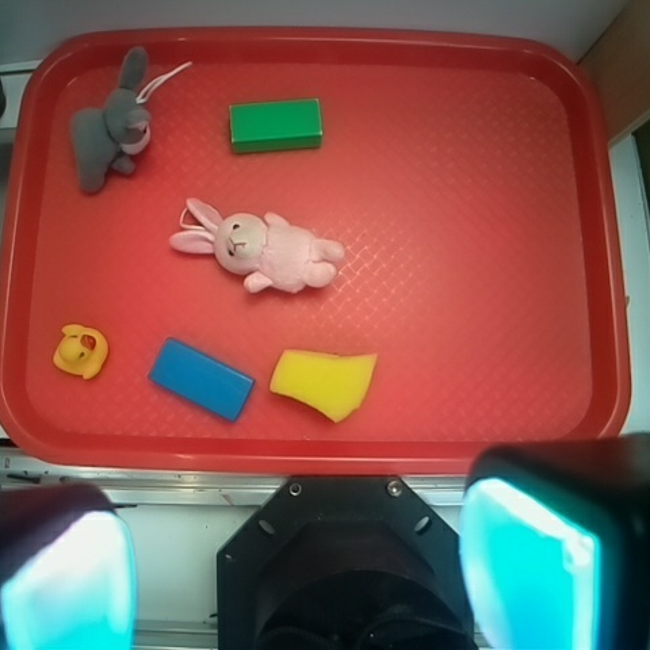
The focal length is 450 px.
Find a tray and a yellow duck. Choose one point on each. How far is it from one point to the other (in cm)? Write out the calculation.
Tray: at (608, 271), depth ≈ 28.5 cm
Yellow duck: at (81, 350), depth ≈ 27.8 cm
Offset across the image ≈ 34.6 cm
Depth offset = 28.5 − 27.8 = 0.7 cm
Straight-line distance = √(offset across the image² + depth offset²) = √(34.6² + 0.7²) = 34.6 cm
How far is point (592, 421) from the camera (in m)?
0.28
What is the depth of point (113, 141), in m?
0.29
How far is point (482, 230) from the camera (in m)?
0.30
